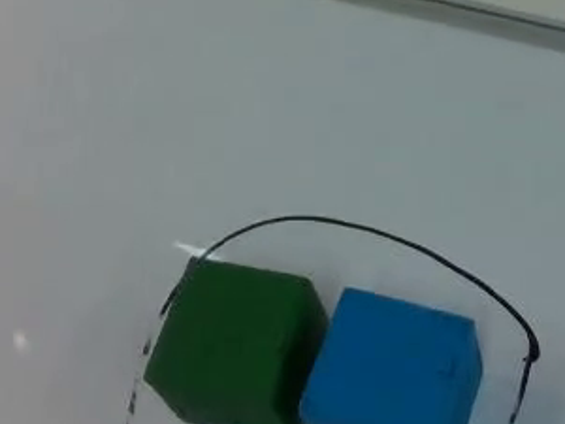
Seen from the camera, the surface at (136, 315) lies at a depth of forty-nine centimetres.
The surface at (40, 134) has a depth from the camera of fifty-five centimetres.
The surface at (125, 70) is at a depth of fifty-six centimetres.
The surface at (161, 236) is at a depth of fifty-one centimetres.
